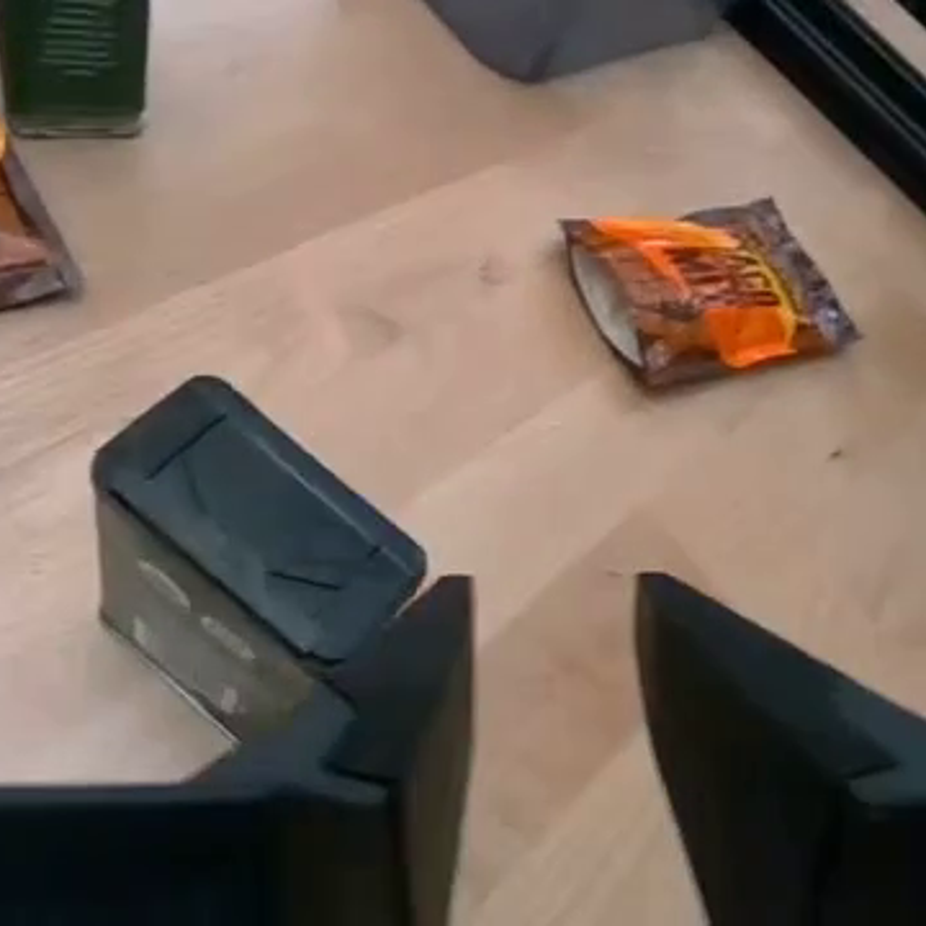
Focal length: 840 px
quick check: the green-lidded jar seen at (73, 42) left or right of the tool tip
left

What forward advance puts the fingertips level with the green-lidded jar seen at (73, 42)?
approx. 17.1 cm

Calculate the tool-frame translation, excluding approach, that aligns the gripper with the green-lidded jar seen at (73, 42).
12.5 cm left / 9.0 cm up

